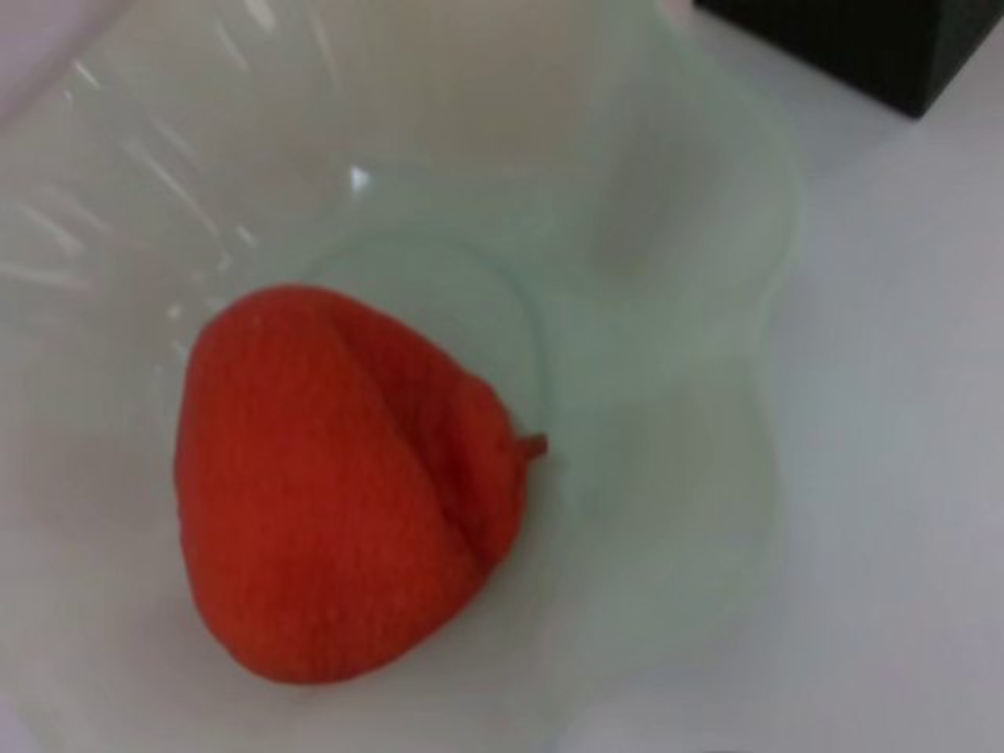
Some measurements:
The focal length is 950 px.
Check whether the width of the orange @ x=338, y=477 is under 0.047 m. No
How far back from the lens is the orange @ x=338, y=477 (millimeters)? The z-distance from the camera to the orange @ x=338, y=477 is 189 mm.
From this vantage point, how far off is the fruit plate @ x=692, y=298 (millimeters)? Seen from the camera, the fruit plate @ x=692, y=298 lies at a depth of 211 mm.
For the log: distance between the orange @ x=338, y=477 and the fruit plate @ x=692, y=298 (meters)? The orange @ x=338, y=477 and the fruit plate @ x=692, y=298 sit about 0.086 m from each other.
